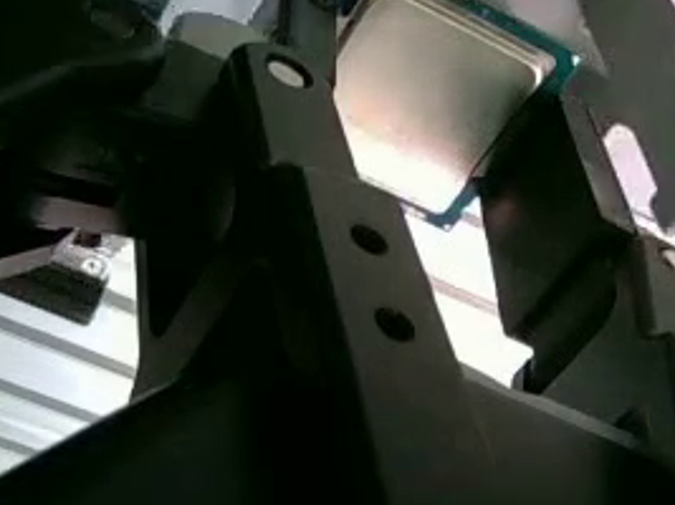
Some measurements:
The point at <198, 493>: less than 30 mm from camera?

No.

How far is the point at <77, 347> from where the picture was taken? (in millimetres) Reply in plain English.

The camera is 452 mm from the point at <77, 347>.

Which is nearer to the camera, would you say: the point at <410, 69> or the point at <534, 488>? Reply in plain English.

The point at <534, 488> is nearer the lens.

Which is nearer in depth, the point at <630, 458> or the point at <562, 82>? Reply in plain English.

The point at <630, 458> is in front.

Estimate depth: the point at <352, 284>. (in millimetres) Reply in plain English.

Close to 84 mm.

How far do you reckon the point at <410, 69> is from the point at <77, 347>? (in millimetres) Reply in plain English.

About 336 mm.

